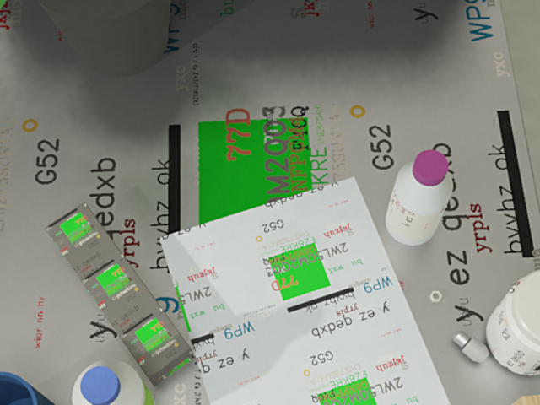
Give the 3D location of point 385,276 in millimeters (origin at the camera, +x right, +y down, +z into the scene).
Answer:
(113, 73, 834)

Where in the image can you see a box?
(120, 294)

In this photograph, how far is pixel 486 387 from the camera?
78.8 cm

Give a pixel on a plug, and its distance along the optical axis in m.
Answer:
(472,346), 0.786 m

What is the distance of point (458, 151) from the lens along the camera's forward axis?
0.890 meters

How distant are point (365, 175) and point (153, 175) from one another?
8.68 inches

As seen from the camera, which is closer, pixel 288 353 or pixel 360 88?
pixel 288 353

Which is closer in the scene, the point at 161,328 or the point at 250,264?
the point at 161,328

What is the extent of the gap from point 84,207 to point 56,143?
0.109 m

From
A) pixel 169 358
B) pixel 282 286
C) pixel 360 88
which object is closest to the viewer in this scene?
pixel 169 358

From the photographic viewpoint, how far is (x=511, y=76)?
92.7cm

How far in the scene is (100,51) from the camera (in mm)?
869

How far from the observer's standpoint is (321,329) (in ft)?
2.666

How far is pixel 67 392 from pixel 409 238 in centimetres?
35.9

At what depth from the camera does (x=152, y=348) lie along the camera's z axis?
0.770 m

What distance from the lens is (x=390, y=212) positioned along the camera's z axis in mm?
825

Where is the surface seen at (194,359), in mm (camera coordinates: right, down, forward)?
(-72, 148, 803)

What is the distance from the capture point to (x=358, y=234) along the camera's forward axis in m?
0.852

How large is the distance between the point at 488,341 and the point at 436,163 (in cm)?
18.2
